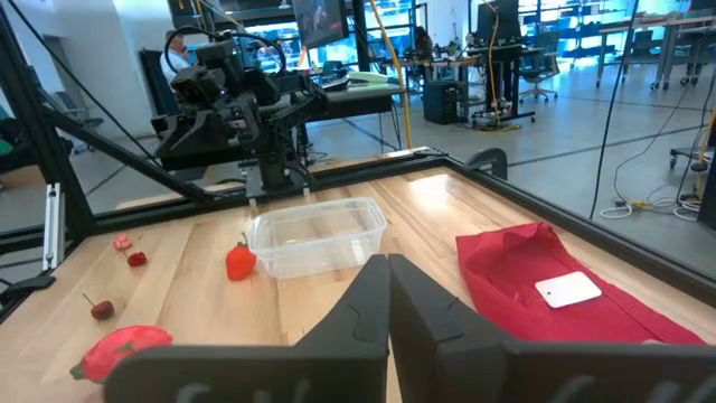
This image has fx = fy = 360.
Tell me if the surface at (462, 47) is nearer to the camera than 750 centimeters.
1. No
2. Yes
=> 2.
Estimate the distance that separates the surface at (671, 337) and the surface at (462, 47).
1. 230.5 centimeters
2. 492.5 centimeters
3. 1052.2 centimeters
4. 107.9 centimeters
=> 2.
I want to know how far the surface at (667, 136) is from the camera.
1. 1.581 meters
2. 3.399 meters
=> 2.
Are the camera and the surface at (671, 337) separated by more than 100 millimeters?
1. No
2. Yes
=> 2.
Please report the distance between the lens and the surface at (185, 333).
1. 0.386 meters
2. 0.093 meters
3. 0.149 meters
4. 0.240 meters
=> 1.
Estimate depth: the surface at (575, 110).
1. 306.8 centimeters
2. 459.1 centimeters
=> 2.
